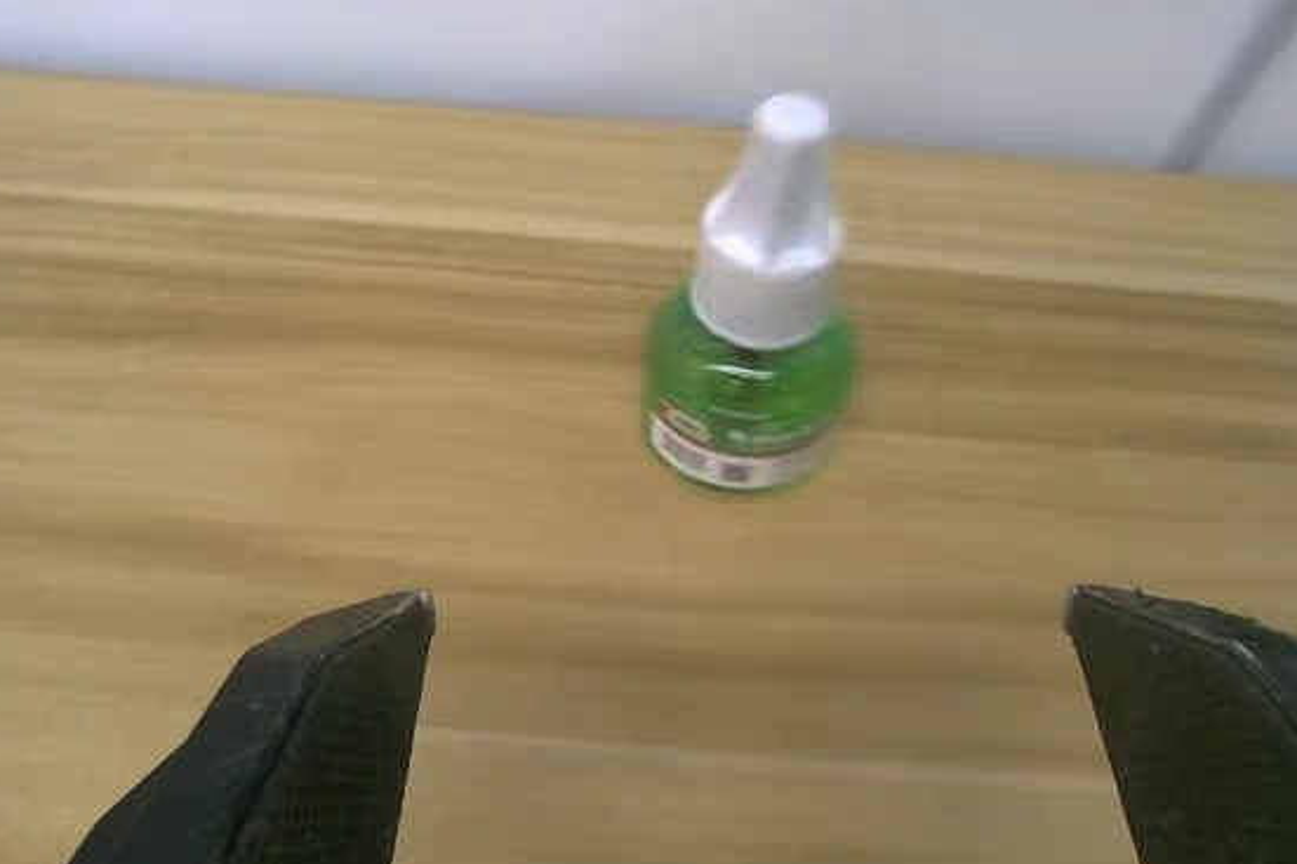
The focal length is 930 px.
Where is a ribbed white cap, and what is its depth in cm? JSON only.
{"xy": [768, 246], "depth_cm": 15.5}
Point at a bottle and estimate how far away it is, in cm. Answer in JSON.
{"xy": [749, 347], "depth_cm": 17.1}
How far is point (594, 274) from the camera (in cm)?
22.3
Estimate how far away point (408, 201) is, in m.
0.23
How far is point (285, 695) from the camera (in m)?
0.07
